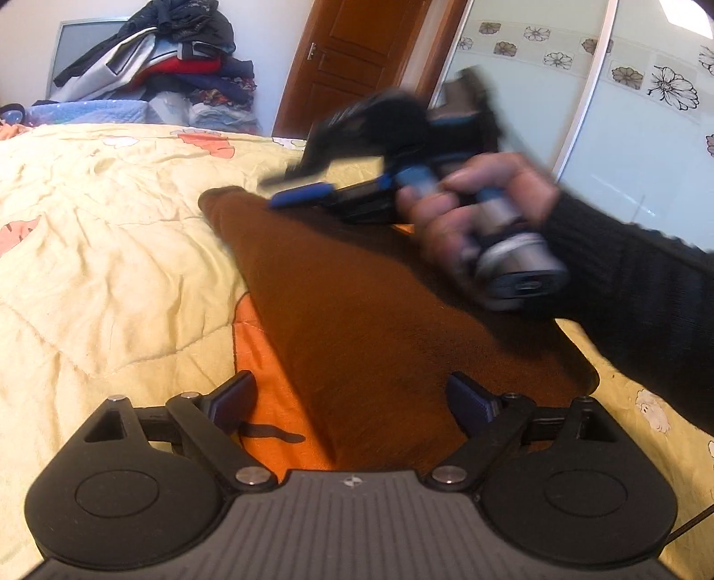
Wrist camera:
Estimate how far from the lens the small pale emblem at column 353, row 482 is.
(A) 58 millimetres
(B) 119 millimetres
A
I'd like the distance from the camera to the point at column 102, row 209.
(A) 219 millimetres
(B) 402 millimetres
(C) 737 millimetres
A
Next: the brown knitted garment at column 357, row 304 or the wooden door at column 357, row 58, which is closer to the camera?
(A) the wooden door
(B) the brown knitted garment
B
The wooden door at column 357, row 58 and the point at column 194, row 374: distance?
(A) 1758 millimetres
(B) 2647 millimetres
B
